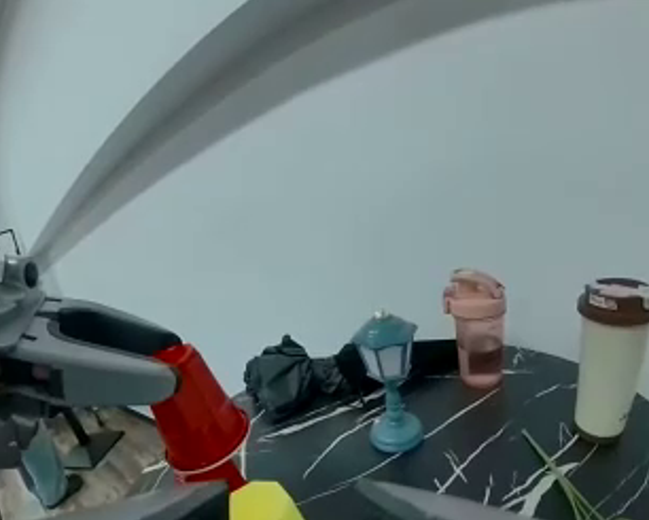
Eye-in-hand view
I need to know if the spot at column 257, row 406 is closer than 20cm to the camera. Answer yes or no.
no
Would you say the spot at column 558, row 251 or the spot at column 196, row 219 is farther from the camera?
the spot at column 196, row 219
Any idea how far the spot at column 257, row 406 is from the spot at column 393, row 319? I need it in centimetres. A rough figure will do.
33cm
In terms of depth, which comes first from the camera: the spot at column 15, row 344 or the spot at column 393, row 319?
the spot at column 15, row 344
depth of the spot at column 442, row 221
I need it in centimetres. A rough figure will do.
63cm
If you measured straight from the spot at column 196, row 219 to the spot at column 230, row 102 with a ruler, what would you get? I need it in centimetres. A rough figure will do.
39cm
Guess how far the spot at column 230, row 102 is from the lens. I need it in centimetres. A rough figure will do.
83cm
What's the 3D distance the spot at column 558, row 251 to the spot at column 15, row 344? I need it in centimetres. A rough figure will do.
73cm
